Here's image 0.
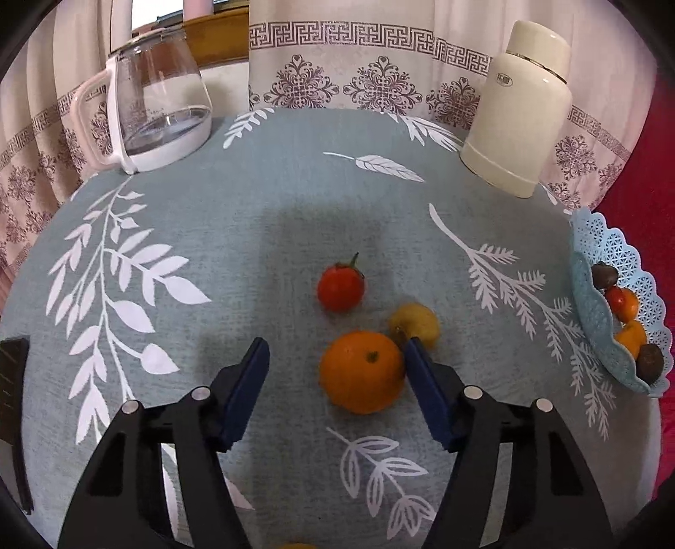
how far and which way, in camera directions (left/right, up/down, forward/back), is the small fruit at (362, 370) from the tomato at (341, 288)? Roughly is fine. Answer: right 8 millimetres; down 31 millimetres; back 39 millimetres
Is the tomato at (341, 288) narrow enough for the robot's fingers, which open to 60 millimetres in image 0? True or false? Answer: true
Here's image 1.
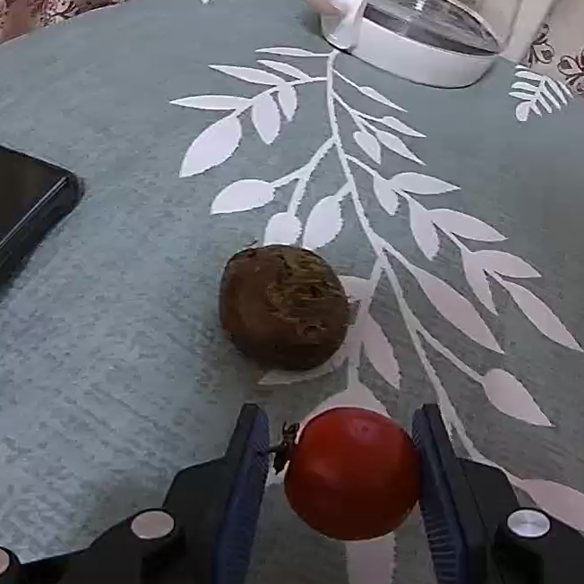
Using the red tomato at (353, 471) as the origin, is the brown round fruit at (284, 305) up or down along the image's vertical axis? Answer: up
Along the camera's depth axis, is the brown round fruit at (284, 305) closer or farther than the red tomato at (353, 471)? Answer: farther
